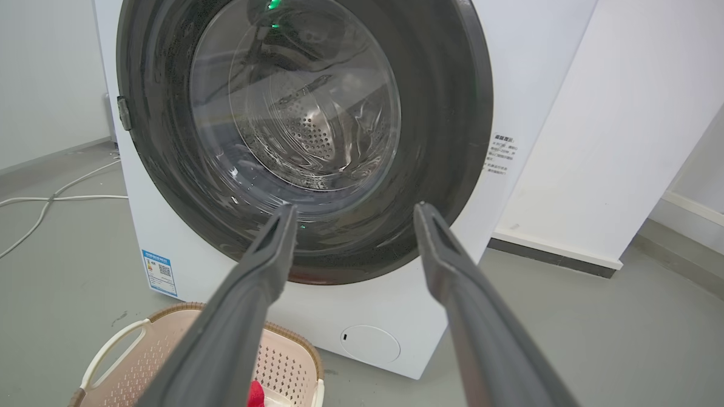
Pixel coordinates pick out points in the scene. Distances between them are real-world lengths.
Quick check: how far is pixel (608, 127) from pixel (583, 389)? Round it.
Answer: About 0.70m.
Compute the depth of pixel (494, 17) in camera coordinates. Round it.
Answer: About 0.31m.
How far would I have to move to get from pixel (578, 253) to pixel (504, 145) in a straight line? Round it.
Answer: About 0.95m.
Give me the range from the camera to pixel (608, 127). Round it.
Answer: About 0.87m.
how far pixel (250, 166) from pixel (494, 17)
Round it.
Answer: About 0.39m.
Report the depth value at pixel (250, 166). Round it.
Answer: About 0.48m.
